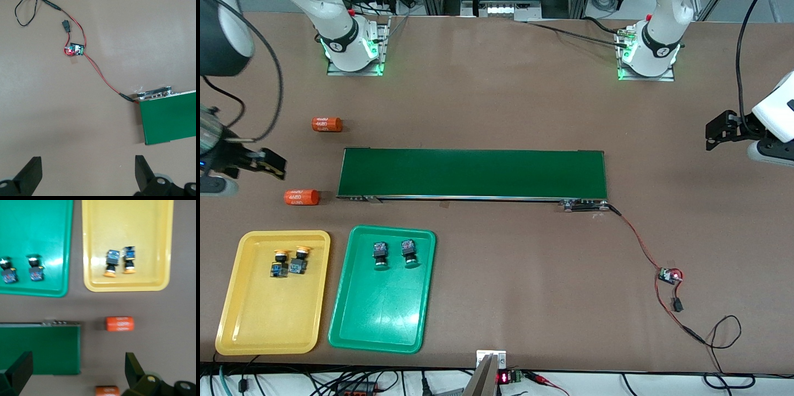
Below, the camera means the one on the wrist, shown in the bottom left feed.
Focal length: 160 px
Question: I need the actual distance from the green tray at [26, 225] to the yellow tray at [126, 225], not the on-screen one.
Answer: 0.305 meters

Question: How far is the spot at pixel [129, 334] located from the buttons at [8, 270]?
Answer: 0.434 meters

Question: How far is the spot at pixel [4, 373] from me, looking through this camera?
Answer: 0.109 meters

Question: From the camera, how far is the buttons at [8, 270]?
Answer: 0.451 meters

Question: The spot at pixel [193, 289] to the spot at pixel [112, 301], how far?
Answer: 0.277 meters

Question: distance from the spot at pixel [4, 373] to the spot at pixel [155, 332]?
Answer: 0.519 meters

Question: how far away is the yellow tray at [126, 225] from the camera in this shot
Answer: 0.494 meters

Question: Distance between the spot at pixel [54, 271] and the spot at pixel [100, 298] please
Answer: 0.170 meters

